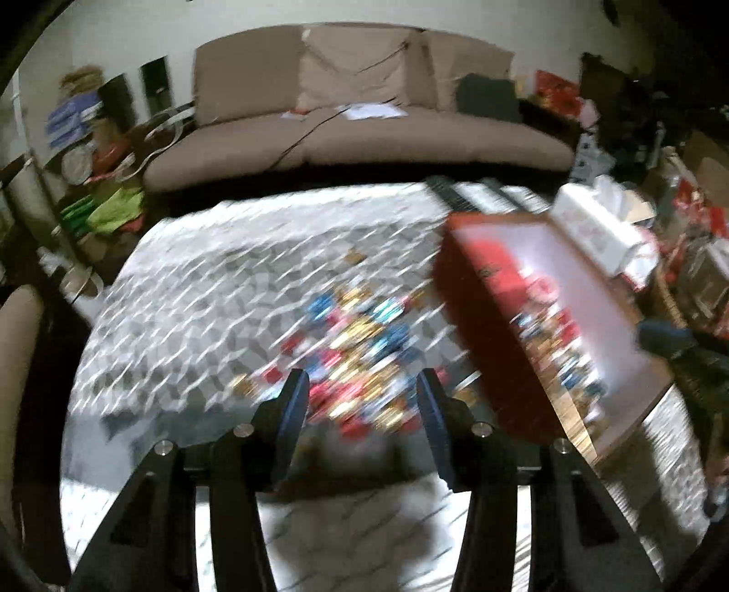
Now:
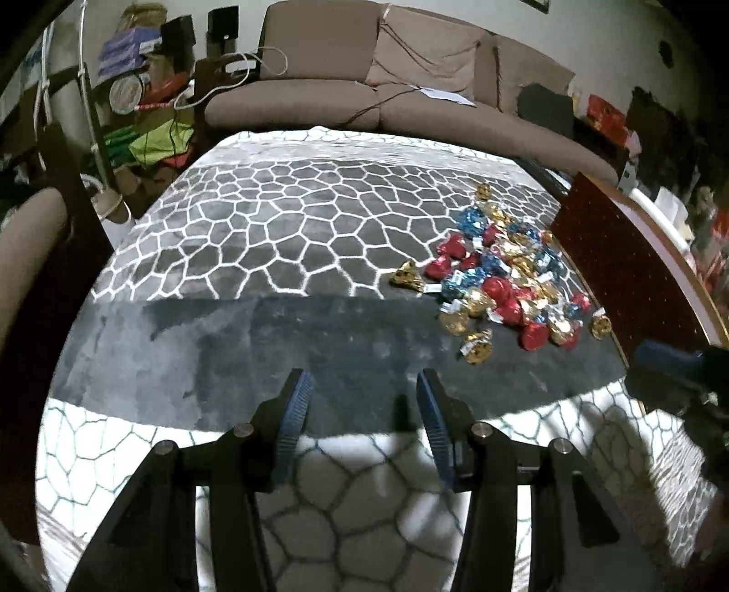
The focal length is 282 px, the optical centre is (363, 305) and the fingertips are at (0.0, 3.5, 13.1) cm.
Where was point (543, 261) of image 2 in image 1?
[373, 350]
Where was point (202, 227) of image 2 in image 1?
[123, 351]
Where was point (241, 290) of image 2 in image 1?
[147, 407]
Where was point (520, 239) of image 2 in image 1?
[361, 323]
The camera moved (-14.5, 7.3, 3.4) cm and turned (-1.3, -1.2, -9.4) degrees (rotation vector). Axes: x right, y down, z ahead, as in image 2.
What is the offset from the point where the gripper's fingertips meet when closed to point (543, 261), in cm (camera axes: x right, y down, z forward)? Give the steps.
Match in image 1: (373, 350)
Lens distortion: too large to triangulate
Depth ≈ 20.2 cm
Right of the camera ≈ 15.2 cm
Down from the camera ≈ -3.8 cm
From the fingertips = (right, down, depth) - fingertips = (15.2, -3.8, 20.2) - (0.0, 3.5, 13.1) = (15.2, -7.3, 7.1) cm
Between the fingers? no
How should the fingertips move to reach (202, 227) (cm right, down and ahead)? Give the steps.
Match in image 1: (123, 351)
Lens distortion: too large to triangulate
Depth ≈ 22.7 cm
Right of the camera ≈ -15.2 cm
Down from the camera ≈ -7.3 cm
From the fingertips = (right, down, depth) - fingertips = (-15.2, -7.3, 22.7) - (0.0, 3.5, 13.1) = (-15.2, -10.8, 9.6) cm
Between the fingers? no
